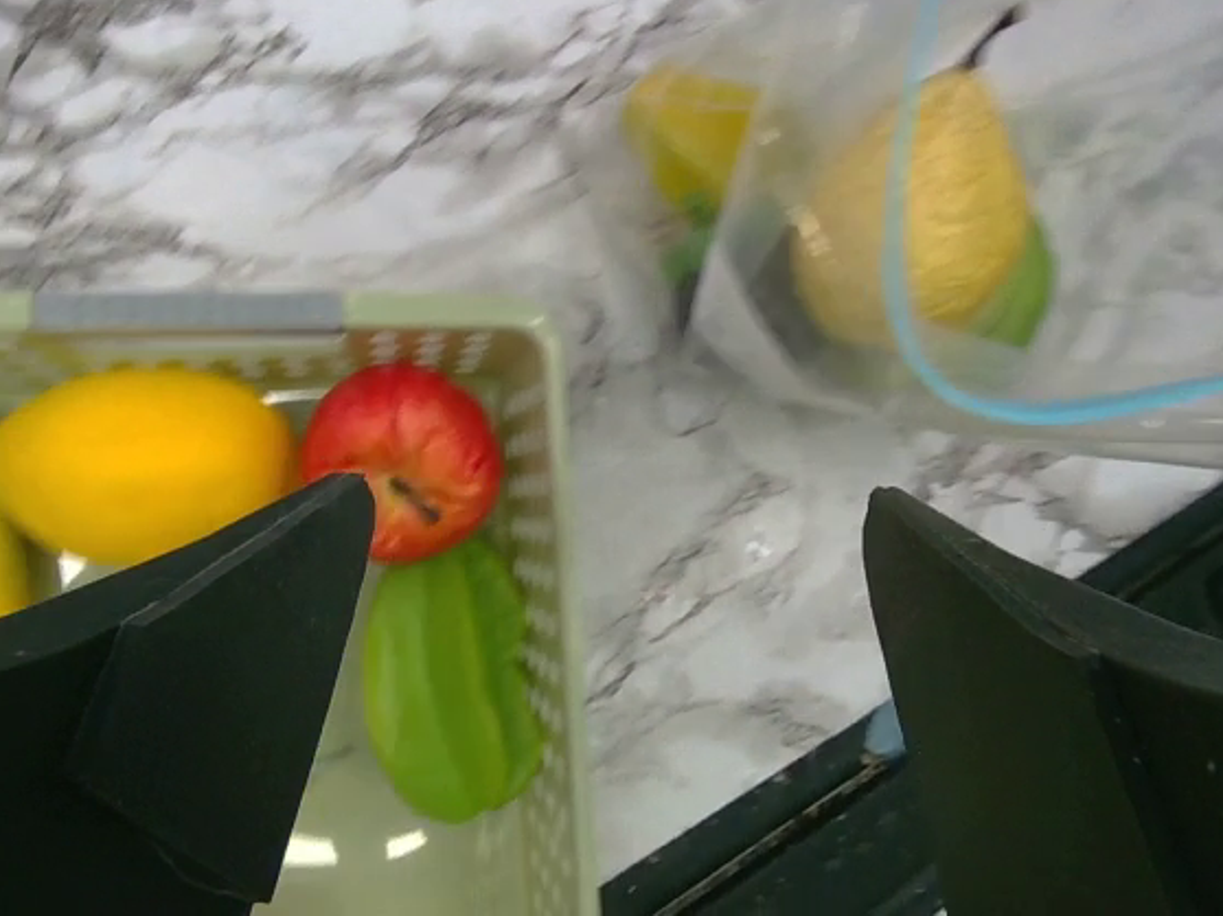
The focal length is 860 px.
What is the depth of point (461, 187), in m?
0.35
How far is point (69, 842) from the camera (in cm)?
7.5
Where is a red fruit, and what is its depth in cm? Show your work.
Pixel: (393, 424)
Edge pixels: (340, 384), (472, 533)
Apparent size = sqrt((472 - 340)**2 + (533 - 384)**2) = 199 px
Physical size ~ 6.3 cm
Depth = focal length * physical size / apparent size = 860 * 6.3 / 199 = 27.2 cm
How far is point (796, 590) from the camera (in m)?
0.37
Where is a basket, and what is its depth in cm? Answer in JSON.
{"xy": [364, 860], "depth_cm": 30.7}
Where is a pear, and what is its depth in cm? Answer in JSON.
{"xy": [969, 220], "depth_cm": 24.2}
